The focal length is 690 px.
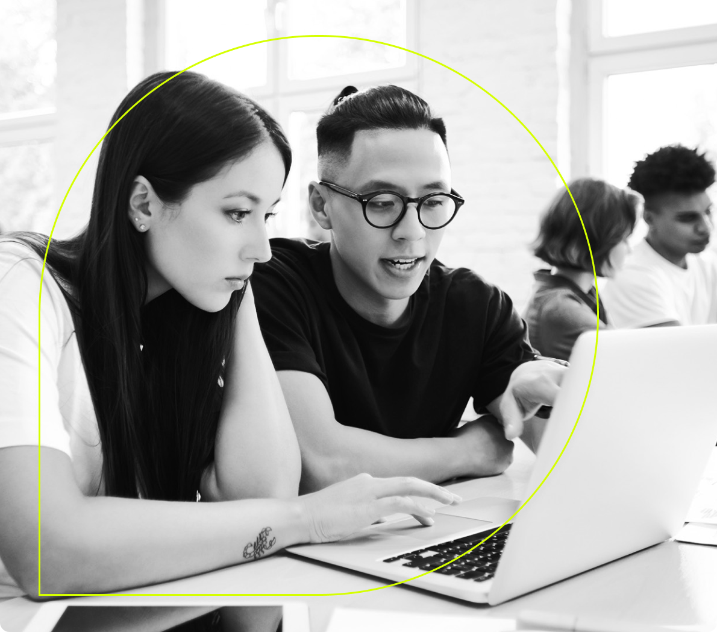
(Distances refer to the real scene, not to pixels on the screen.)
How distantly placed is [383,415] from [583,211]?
0.24 meters

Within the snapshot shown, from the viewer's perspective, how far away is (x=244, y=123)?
37cm

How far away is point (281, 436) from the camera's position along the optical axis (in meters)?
0.43

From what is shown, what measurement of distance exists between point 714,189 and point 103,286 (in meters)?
1.36

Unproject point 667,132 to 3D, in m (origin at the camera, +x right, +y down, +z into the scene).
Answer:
(0.28, -0.16, 0.61)

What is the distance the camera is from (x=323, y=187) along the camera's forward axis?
496mm

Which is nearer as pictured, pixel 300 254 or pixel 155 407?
pixel 155 407

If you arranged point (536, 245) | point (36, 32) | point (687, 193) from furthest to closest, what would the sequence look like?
point (36, 32)
point (687, 193)
point (536, 245)

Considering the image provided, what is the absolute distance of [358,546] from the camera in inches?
14.0

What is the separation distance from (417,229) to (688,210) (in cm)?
108

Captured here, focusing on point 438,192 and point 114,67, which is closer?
point 438,192

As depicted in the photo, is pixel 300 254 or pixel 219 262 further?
pixel 300 254

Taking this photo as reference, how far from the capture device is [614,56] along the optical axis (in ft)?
4.37

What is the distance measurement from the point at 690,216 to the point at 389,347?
99 centimetres

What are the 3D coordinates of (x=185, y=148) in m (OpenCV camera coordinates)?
(-0.09, -0.09, 0.35)

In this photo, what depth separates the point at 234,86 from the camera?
0.38 meters

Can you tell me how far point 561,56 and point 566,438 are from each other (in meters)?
1.45

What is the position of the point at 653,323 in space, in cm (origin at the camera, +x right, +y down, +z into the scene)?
(48, 1, 111)

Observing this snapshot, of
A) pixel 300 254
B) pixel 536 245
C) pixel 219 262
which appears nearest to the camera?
pixel 219 262

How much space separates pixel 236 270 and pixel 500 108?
2.92 ft

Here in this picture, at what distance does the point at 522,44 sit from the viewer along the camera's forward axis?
149 centimetres

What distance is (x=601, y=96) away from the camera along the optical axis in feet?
3.68

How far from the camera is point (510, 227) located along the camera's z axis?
50 cm
